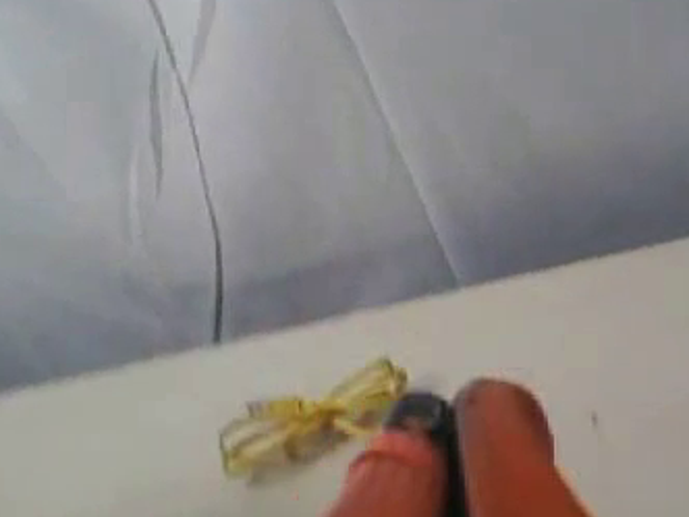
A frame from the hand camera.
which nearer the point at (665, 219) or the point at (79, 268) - The point at (665, 219)
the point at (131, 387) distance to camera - 82.8 centimetres
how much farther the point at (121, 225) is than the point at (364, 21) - 15.4 centimetres
